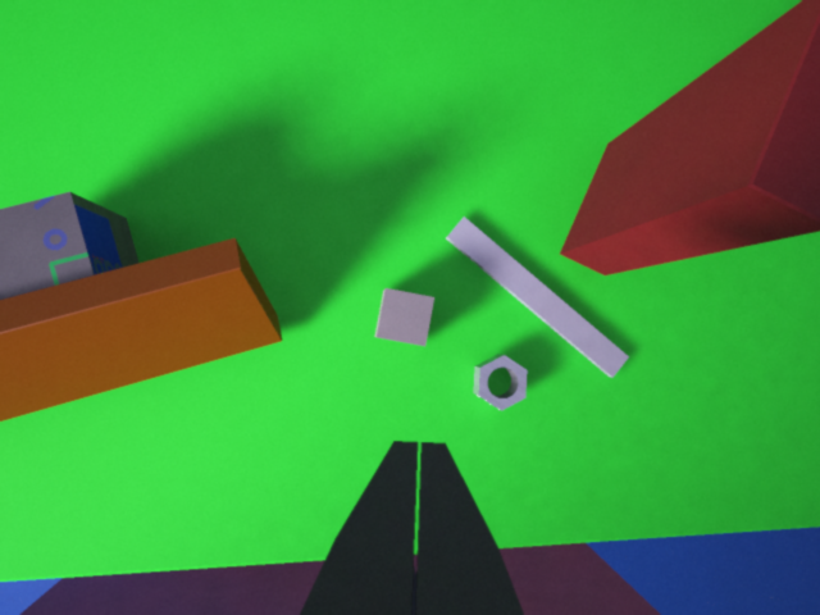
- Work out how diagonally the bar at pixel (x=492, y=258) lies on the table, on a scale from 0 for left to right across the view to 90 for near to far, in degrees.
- 40°.
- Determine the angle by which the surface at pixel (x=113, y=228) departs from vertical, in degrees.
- 0°.
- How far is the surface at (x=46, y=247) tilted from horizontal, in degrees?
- 0°.
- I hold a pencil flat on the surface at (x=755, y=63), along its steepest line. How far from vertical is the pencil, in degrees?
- 0°.
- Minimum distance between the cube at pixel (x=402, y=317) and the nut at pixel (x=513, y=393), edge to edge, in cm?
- 3.3 centimetres.
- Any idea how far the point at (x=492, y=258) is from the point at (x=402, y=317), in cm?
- 6.4 centimetres.
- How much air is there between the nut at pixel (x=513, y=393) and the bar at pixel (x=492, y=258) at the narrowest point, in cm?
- 2.9 centimetres.
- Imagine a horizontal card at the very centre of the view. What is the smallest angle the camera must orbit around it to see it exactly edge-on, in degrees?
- 84°.
